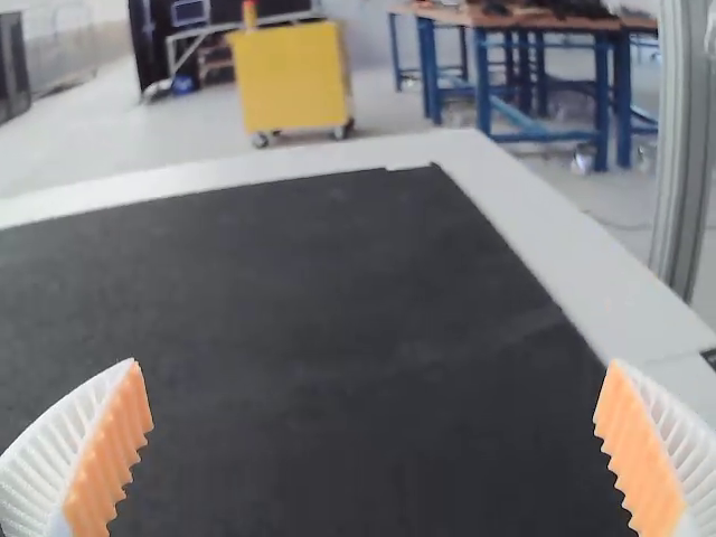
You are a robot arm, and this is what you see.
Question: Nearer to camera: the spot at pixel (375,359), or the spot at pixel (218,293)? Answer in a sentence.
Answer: It looks like the spot at pixel (375,359) is nearer.

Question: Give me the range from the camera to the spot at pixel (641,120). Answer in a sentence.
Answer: Its depth is about 372.4 cm.

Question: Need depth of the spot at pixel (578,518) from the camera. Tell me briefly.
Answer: Somewhere near 29.9 cm.

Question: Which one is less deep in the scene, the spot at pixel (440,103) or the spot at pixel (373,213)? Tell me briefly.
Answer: Closer: the spot at pixel (373,213)

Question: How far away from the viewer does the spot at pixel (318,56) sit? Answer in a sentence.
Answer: Its depth is about 357.4 cm.

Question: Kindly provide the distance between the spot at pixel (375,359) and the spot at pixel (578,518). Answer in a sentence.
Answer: My estimate is 21.0 cm.

